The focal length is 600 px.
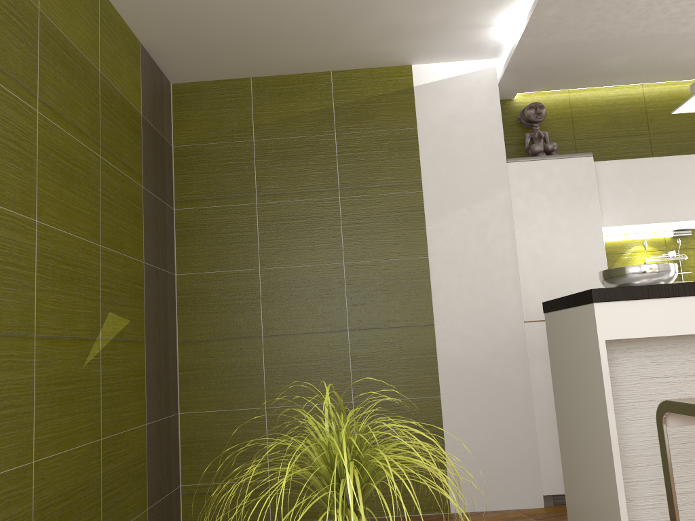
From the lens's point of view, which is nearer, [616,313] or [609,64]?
[616,313]

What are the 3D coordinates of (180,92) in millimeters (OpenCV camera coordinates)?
(-1080, -1089, 3900)

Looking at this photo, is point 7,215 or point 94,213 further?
point 94,213

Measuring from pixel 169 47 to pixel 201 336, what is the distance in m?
1.70

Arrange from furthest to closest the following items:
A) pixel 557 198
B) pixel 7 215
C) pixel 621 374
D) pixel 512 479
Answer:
pixel 557 198 > pixel 512 479 > pixel 621 374 > pixel 7 215

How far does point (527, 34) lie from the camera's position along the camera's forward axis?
342 centimetres

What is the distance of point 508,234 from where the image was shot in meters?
3.69

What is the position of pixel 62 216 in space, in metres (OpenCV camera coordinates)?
(-1.12, -0.17, 2.36)

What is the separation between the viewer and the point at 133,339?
298 cm

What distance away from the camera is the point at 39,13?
2.29 meters

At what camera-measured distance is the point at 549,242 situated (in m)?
3.68

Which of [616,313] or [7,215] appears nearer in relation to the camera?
[7,215]

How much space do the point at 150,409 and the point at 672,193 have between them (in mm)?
3395

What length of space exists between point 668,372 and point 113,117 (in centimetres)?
274

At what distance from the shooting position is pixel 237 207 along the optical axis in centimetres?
377

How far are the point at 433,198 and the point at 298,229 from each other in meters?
0.86

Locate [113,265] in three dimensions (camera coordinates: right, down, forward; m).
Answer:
(-1.09, 0.02, 2.80)

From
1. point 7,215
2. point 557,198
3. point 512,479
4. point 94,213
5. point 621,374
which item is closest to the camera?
point 7,215

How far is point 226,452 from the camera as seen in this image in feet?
11.7

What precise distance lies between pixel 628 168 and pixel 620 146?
43 cm

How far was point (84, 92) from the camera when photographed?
263 cm

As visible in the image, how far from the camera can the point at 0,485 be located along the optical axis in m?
1.85

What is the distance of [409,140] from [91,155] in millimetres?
1921
